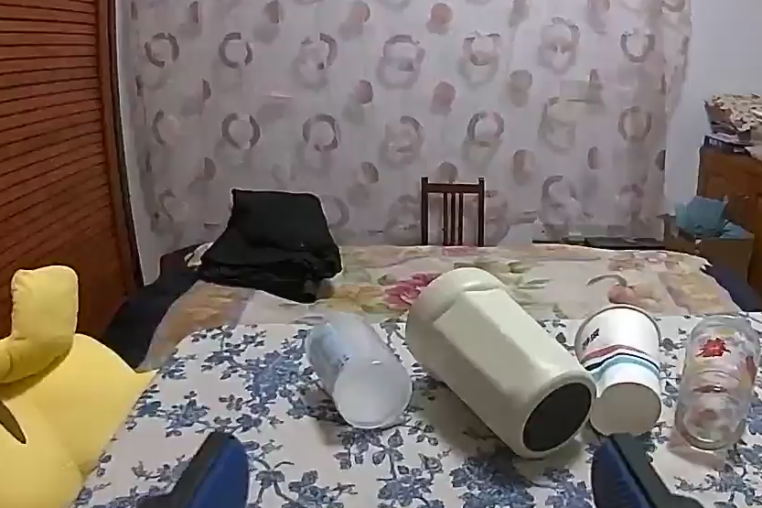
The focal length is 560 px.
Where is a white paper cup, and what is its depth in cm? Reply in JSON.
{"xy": [620, 368], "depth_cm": 36.0}
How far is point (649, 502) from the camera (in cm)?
8.6
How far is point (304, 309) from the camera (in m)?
1.196
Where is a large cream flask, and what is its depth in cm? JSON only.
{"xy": [501, 358], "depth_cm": 34.7}
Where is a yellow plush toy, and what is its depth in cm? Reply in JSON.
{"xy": [5, 435], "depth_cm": 48.4}
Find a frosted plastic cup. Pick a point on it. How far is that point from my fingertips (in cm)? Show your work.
Where the fingertips would meet: at (422, 439), depth ≈ 13.1 cm
Frosted plastic cup: at (358, 368), depth ≈ 37.4 cm
Ahead = object depth − fingertip depth = 37.4 − 13.1 = 24.3 cm
Right of the fingertips ≈ -4.3 cm
Down from the fingertips ≈ 1.6 cm
Straight-line distance = √(ahead² + right² + down²) = √(24.3² + (-4.3)² + 1.6²) = 24.7 cm
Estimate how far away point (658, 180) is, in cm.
217.4
